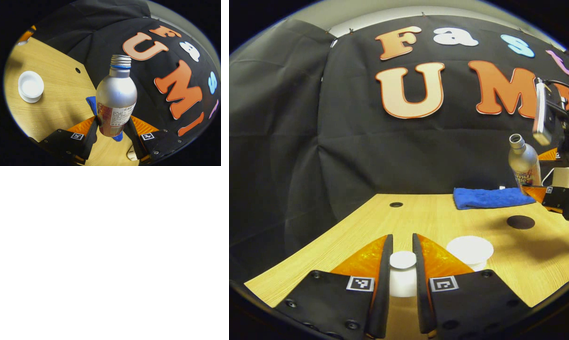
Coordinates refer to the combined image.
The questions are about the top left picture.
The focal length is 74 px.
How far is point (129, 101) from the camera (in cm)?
8.4
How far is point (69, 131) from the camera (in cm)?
6.9
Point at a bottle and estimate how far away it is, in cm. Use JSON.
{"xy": [116, 96], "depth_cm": 8.1}
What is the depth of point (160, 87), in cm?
34.2
